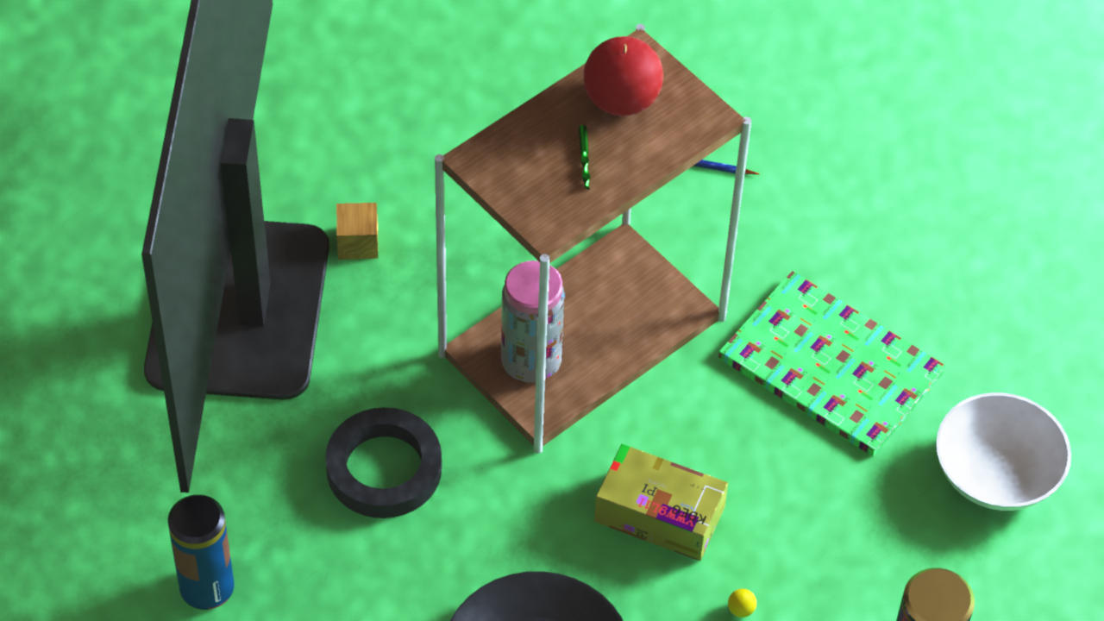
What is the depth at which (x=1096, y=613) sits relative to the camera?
2.699 meters

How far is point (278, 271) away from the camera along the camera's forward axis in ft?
9.516

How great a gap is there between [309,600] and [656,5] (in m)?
0.850

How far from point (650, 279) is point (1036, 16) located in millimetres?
589

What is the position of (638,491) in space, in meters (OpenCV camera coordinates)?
(0.085, 0.177, 2.710)

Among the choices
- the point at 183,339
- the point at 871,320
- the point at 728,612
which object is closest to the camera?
the point at 183,339

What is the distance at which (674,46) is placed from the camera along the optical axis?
3105mm

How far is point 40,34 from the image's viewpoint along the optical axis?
3.093 m

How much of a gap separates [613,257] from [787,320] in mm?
195

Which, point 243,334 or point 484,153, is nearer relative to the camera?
point 484,153

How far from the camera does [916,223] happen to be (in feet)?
9.740

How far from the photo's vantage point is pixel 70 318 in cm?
287.2

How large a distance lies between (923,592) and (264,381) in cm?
71.0

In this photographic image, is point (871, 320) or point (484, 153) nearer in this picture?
point (484, 153)

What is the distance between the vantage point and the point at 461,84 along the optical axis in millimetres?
3066

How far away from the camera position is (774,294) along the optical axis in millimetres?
2895

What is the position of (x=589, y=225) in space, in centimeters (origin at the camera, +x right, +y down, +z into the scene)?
(3.4, -7.8, 254.8)
